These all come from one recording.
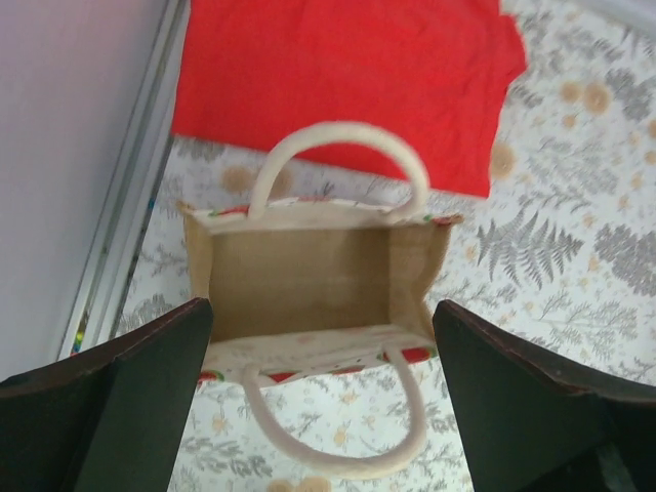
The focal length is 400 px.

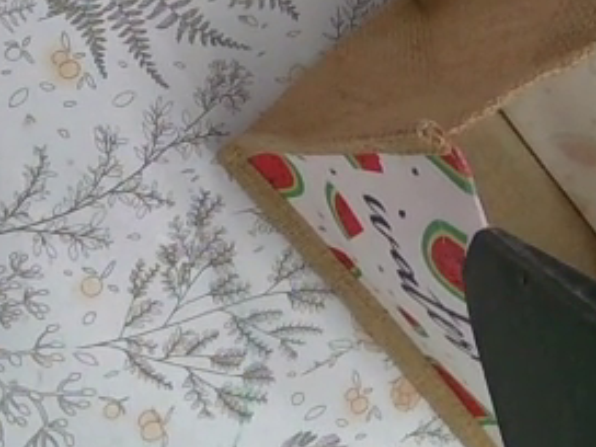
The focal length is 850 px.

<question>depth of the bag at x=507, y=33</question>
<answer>~30.6 cm</answer>
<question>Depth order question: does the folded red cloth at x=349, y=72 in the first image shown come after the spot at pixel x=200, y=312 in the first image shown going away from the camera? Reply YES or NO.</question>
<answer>YES</answer>
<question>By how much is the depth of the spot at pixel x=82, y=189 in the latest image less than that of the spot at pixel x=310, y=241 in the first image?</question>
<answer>8.3 cm</answer>
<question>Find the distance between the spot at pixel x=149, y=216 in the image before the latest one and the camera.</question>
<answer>~41.5 cm</answer>
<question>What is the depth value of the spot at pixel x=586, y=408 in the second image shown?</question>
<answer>~10.8 cm</answer>
